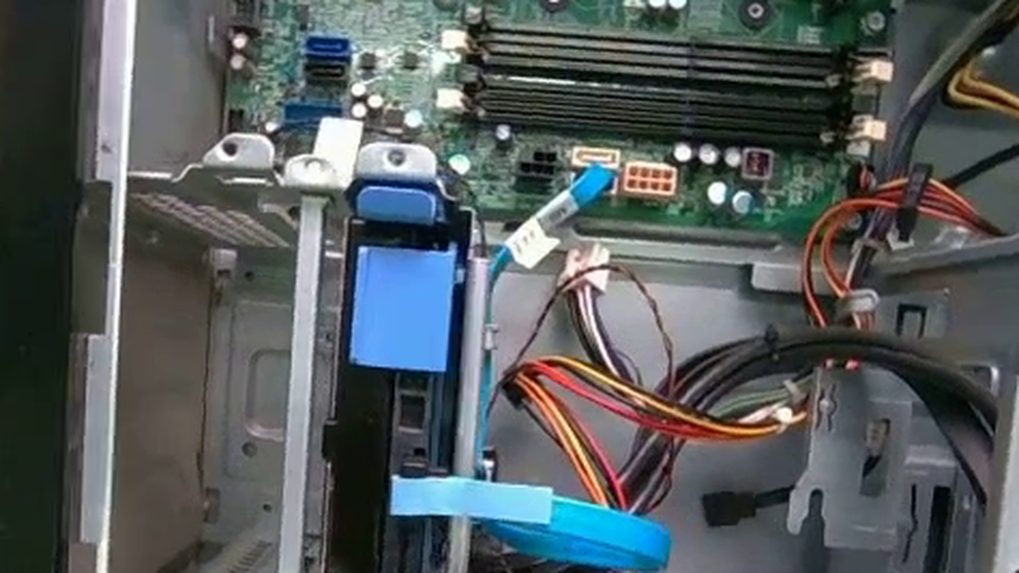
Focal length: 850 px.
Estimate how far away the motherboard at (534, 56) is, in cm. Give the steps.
Actual span ≈ 23.8 cm
Opposite edges: (227, 49), (888, 65)
Apparent span = √((888 − 227)² + (65 − 49)²) = 661 px
Distance = focal length × actual span / apparent span = 850 × 23.8 / 661 = 30.6 cm
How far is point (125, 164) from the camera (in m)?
0.175
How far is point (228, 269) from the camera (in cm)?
33.9
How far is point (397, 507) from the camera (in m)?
0.178
